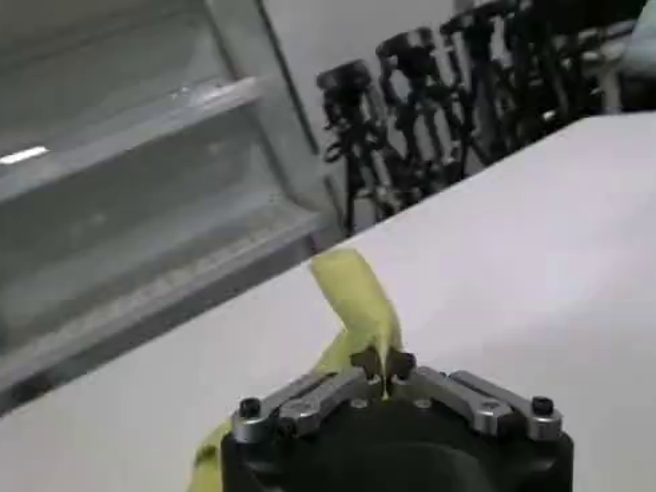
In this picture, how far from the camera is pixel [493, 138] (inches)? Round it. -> Approx. 63 inches
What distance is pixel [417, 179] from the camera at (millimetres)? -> Approx. 1384 millimetres
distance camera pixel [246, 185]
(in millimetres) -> Approx. 1468 millimetres
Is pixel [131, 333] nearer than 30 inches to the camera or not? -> No
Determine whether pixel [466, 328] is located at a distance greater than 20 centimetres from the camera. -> Yes
